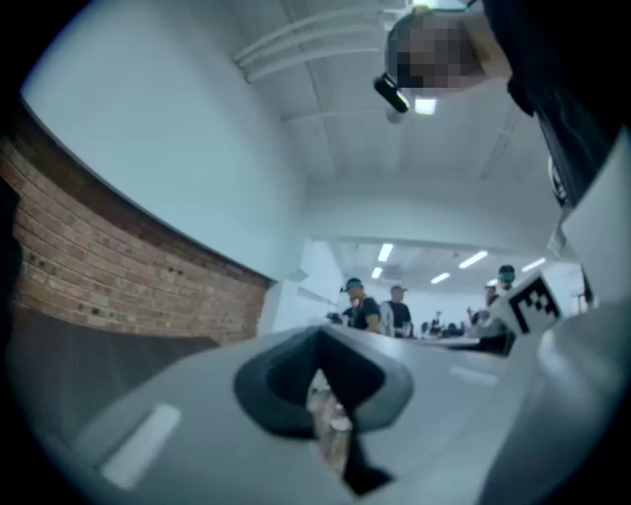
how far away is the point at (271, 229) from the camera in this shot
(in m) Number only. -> 1.49
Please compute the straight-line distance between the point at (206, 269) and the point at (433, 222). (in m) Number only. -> 2.47
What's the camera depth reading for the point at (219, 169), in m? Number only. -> 0.82
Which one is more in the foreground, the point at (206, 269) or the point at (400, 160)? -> point at (206, 269)
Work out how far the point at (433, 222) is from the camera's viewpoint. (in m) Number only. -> 1.62
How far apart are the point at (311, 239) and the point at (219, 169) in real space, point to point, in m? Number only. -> 1.40
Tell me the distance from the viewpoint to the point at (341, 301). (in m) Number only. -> 3.92
